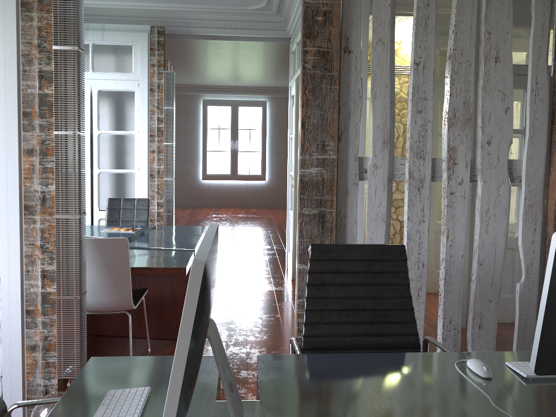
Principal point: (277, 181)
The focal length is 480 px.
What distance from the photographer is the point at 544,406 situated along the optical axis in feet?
4.28

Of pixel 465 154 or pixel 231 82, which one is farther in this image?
pixel 231 82

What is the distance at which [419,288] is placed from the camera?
2420mm

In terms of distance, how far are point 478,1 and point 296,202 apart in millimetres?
2607

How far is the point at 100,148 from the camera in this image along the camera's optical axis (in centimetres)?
571

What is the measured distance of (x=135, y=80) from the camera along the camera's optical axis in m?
5.35

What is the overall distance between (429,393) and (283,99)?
1096 centimetres

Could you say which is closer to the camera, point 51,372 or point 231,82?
point 51,372

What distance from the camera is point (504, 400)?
133 centimetres

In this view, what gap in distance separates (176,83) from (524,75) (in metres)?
8.92

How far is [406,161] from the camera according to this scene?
7.82 feet

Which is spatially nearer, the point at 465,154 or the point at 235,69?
the point at 465,154

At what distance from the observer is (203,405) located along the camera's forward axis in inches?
50.5

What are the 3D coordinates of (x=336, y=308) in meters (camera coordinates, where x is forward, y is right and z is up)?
(2.00, 0.24, -0.53)

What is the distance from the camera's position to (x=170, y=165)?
5461 mm

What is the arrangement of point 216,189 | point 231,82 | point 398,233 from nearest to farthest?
point 398,233 < point 231,82 < point 216,189

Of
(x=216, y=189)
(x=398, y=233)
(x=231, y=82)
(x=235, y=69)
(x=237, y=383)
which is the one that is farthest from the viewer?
(x=216, y=189)

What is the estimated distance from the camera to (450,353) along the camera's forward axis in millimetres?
1648

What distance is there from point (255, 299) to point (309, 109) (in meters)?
2.76

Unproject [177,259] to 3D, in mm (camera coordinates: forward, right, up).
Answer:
(3310, -690, -538)

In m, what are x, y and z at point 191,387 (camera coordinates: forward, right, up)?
(0.95, -0.17, -0.41)

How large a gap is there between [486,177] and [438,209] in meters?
5.80

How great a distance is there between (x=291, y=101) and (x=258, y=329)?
279cm
